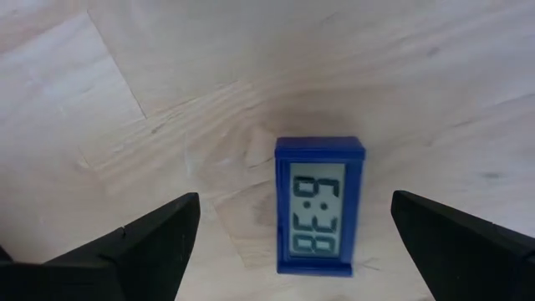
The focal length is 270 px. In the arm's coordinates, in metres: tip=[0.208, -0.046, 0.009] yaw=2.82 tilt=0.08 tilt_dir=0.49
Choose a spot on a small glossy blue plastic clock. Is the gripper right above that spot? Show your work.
Small glossy blue plastic clock: at (318, 205)
Going straight down, the gripper lands at: (294, 186)
Gap right in the image ≈ 0.011 m
Gap up in the image ≈ -0.009 m
Image right, in the arm's axes = (cos(yaw), sin(yaw)) = (cos(2.82), sin(2.82)) = (-0.949, 0.316)
Image up, in the arm's axes = (-sin(yaw), cos(yaw)) = (-0.316, -0.949)
Move = gap right * image right + gap up * image up = 0.011 * (-0.949, 0.316) + (-0.009) * (-0.316, -0.949) = (-0.008, 0.012) m
Goal = tip + move = (0.208, -0.046) + (-0.008, 0.012) = (0.200, -0.034) m
Length of the move = sqrt((-0.008)^2 + 0.012^2) = 0.014 m
Lined up (within 0.02 m)? 0.014 < 0.02, so yes
